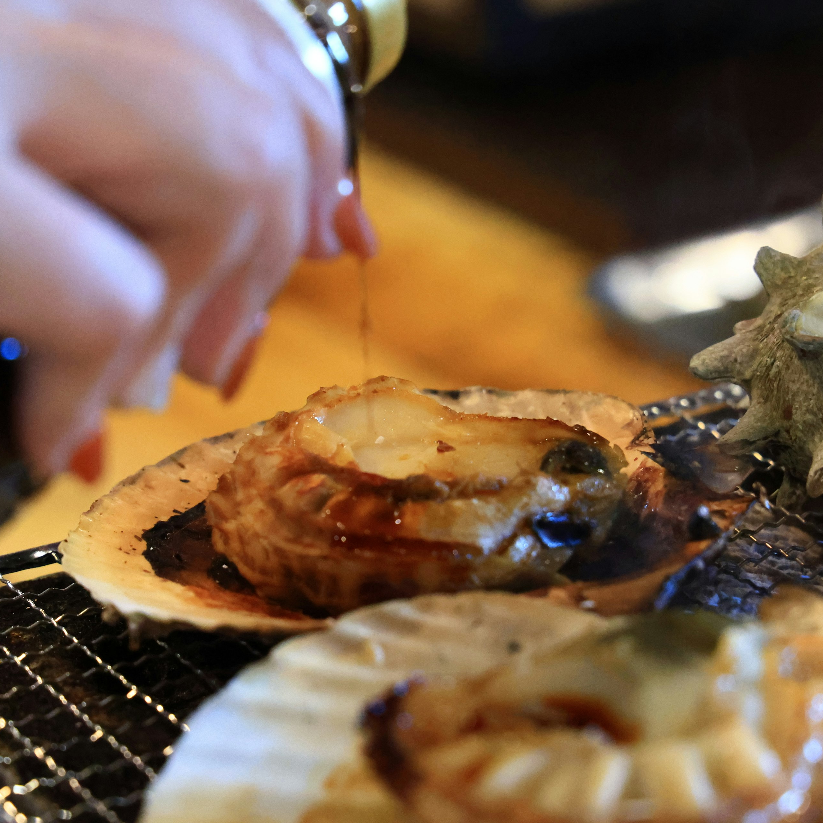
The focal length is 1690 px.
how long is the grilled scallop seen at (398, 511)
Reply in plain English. 11.0 cm end to end.
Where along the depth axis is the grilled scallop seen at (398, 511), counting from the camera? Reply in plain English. I'd estimate 26.8 cm.
